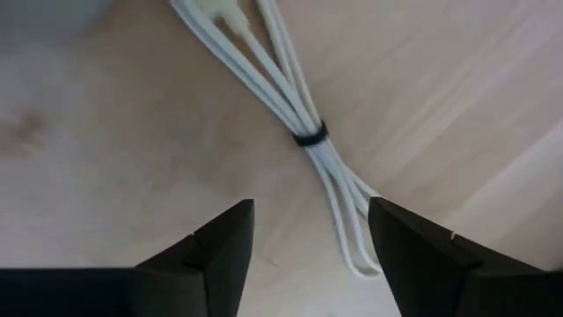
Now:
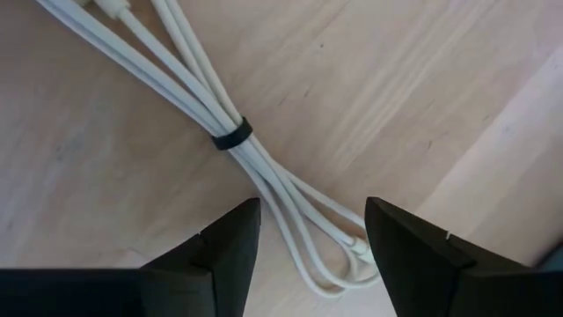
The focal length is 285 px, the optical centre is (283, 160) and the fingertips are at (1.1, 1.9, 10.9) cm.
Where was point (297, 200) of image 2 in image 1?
[353, 194]
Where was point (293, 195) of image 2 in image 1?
[351, 190]
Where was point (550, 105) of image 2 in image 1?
out of view
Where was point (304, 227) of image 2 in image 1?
[357, 218]
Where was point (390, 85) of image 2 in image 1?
[444, 104]
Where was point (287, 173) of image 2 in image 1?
[349, 171]
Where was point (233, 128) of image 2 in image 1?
[313, 130]
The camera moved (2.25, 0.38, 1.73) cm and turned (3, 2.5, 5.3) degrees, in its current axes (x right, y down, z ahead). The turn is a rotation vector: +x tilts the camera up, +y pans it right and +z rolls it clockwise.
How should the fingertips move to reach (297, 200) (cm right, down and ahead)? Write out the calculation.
In image 1: (353, 194)
Lens distortion: small
Corrected for the turn = (353, 194) rotated by (-3, -2.5, -5.3) degrees = (344, 203)
Disparity in x = 344 - 297 = 47 px
Pixels from centre = 344 - 283 = 61 px
Depth = (focal length × move right - pixels from centre × move ahead) / disparity = (285 × 2.25 - 61 × 1.73) / 47 = (641.25 - 105.53) / 47 = 535.72 / 47 = 11.4 cm
Right of the camera = (x - centre x) × depth / focal length = (297 - 283) × 11.4 / 285 = 0.6 cm
Down from the camera = (y - centre y) × depth / focal length = (200 - 160) × 11.4 / 285 = 1.6 cm
Offset = (right, down, depth) - fingertips = (0.6, 1.6, 11.4) - (1.1, 1.9, 10.9) = (-0.5, -0.3, 0.5) cm
Between the fingers? maybe
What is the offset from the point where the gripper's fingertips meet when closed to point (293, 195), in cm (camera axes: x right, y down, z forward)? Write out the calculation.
In image 1: (351, 190)
Lens distortion: small
Corrected for the turn = (351, 190) rotated by (-3, -2.5, -5.3) degrees = (342, 199)
Disparity in x = 342 - 293 = 49 px
Pixels from centre = 342 - 283 = 59 px
Depth = (focal length × move right - pixels from centre × move ahead) / disparity = (285 × 2.25 - 59 × 1.73) / 49 = (641.25 - 102.07) / 49 = 539.18 / 49 = 11.0 cm
Right of the camera = (x - centre x) × depth / focal length = (293 - 283) × 11.0 / 285 = 0.4 cm
Down from the camera = (y - centre y) × depth / focal length = (195 - 160) × 11.0 / 285 = 1.4 cm
Offset = (right, down, depth) - fingertips = (0.4, 1.4, 11.0) - (1.1, 1.9, 10.9) = (-0.7, -0.5, 0.1) cm
Between the fingers? yes
